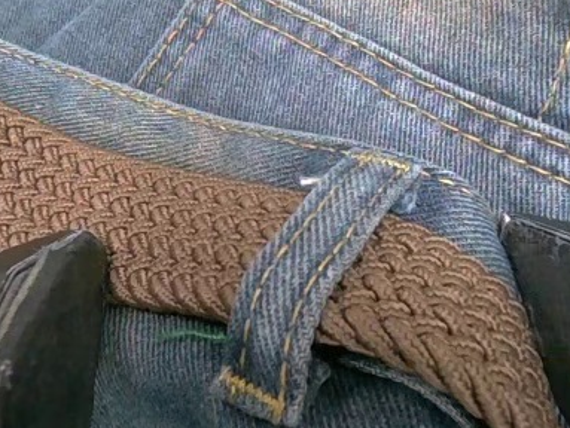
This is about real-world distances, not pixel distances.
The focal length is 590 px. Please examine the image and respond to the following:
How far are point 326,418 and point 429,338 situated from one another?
0.019 metres

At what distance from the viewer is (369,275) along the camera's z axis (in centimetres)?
8.4

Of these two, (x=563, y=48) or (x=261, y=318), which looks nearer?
(x=261, y=318)

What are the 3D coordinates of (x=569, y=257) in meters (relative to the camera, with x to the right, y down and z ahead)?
(0.039, 0.006, 0.081)

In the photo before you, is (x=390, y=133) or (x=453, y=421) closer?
(x=453, y=421)

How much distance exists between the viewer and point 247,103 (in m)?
0.121

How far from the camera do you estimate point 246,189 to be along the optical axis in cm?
10.1

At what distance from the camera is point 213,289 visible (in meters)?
0.090

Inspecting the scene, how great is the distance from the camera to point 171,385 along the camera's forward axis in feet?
0.302

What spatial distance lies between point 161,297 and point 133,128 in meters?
0.036

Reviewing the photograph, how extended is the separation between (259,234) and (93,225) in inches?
1.20

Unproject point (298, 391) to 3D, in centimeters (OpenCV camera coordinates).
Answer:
(0.2, 2.4, 7.9)

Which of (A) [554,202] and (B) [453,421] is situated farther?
(A) [554,202]

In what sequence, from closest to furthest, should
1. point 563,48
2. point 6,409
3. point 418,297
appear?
1. point 6,409
2. point 418,297
3. point 563,48

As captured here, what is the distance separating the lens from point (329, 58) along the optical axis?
119 millimetres

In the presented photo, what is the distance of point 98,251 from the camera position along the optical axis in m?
0.093

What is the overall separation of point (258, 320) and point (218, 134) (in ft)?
0.129

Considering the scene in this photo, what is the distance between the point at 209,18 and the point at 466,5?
54 millimetres

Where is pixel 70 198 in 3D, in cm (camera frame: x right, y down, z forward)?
(-3.9, -0.3, 10.4)

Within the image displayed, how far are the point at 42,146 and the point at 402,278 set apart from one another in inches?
2.81

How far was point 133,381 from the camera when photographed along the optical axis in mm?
95

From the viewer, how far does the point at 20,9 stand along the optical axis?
0.470 feet

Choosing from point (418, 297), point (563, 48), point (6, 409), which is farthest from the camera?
point (563, 48)
